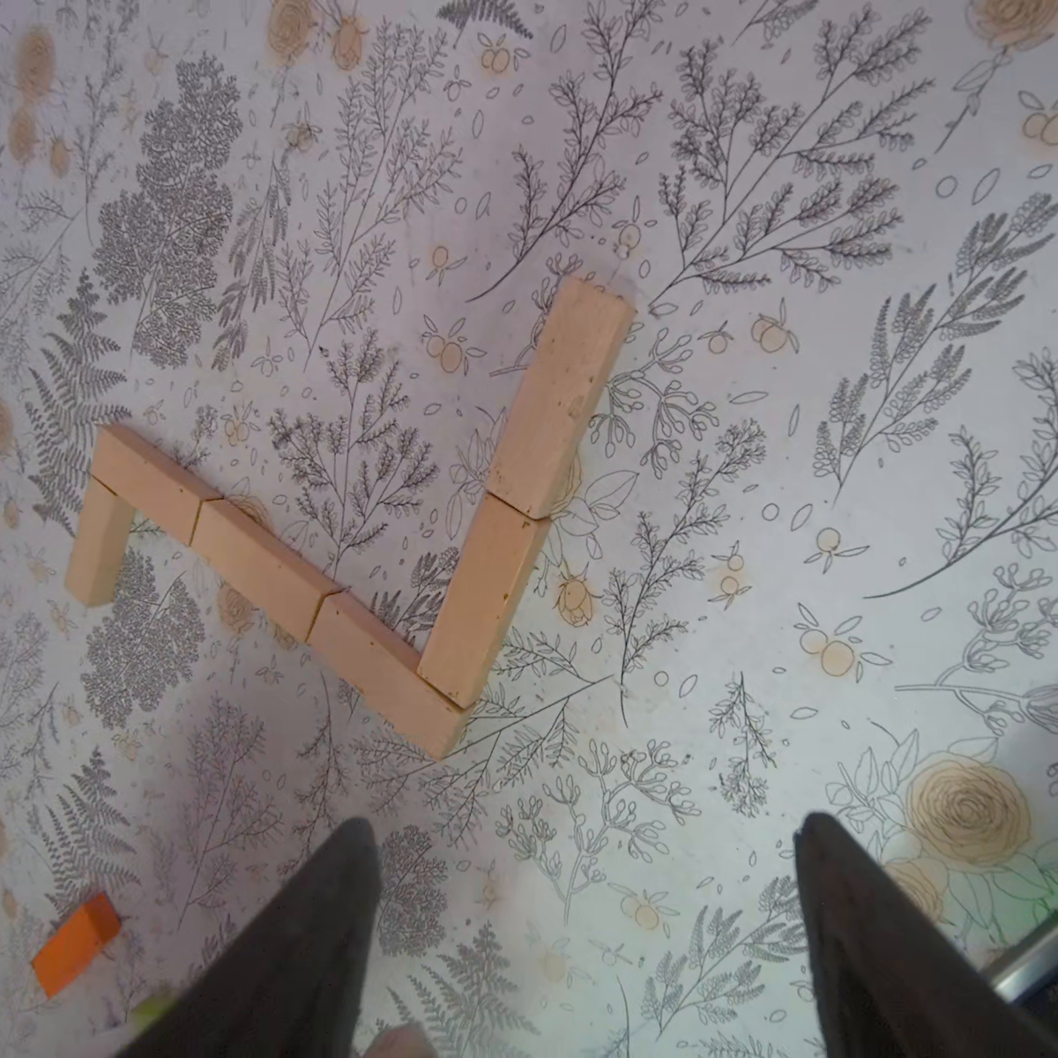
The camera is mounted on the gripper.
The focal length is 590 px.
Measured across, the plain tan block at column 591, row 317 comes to 3.2 centimeters.
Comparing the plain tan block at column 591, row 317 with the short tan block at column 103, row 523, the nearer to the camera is the plain tan block.
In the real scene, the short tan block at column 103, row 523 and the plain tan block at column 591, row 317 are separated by 32.2 centimeters, point to point.
